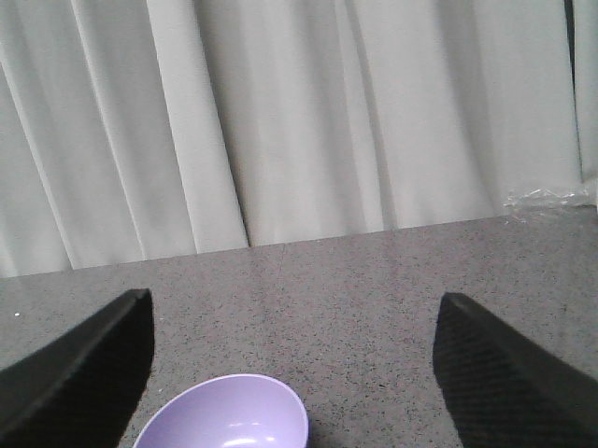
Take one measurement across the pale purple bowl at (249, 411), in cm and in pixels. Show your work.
Actual span ~ 12.1 cm
Edges: (159, 411), (305, 411)
Span in the image = 305 - 159 = 146 px
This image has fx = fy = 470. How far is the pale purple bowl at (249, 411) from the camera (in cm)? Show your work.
Depth = focal length * actual span / span in the image = 470 * 12.1 / 146 = 39.0 cm
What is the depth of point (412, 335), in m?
0.52
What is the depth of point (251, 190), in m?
0.79
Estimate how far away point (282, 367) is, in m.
0.50
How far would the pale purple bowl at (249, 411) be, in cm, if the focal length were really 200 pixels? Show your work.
Depth = focal length * actual span / span in the image = 200 * 12.1 / 146 = 16.6 cm
